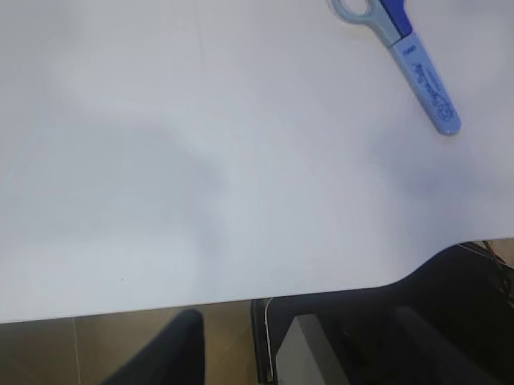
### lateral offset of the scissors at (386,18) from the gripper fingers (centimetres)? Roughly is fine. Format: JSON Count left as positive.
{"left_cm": -6}

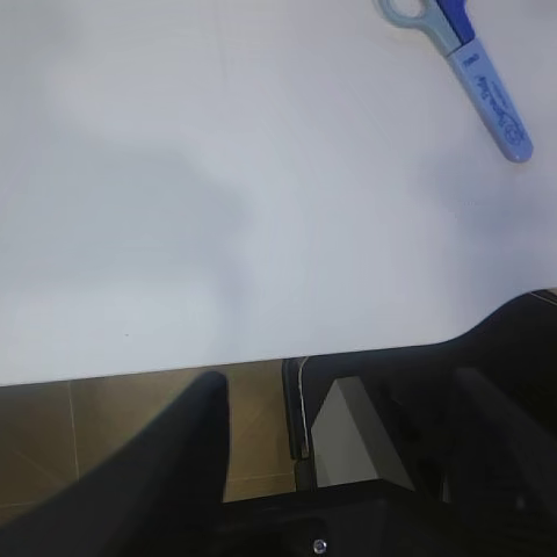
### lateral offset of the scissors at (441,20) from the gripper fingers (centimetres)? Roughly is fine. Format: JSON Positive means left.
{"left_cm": -5}

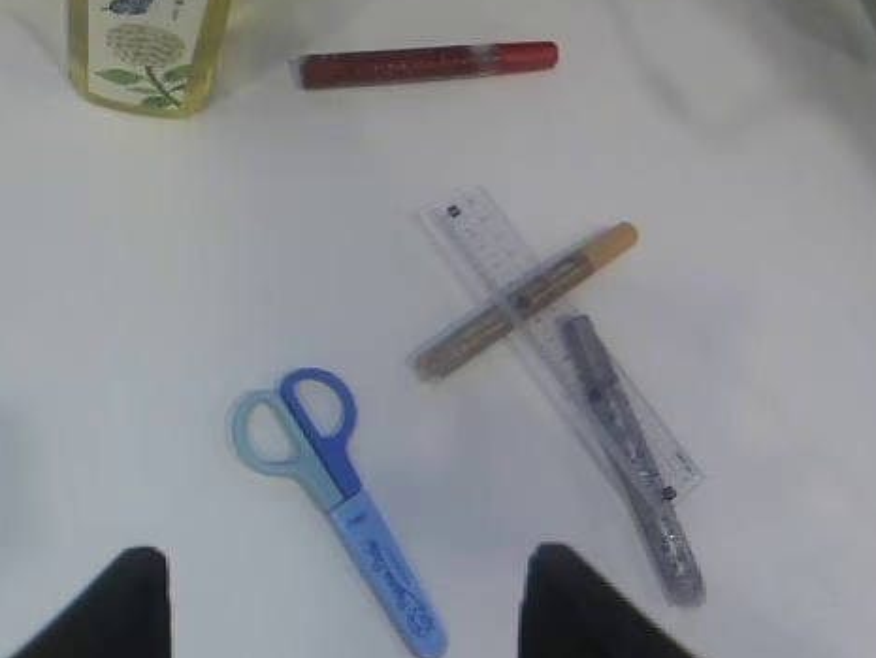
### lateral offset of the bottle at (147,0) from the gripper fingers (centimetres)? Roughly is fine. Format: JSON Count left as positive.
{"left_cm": 7}

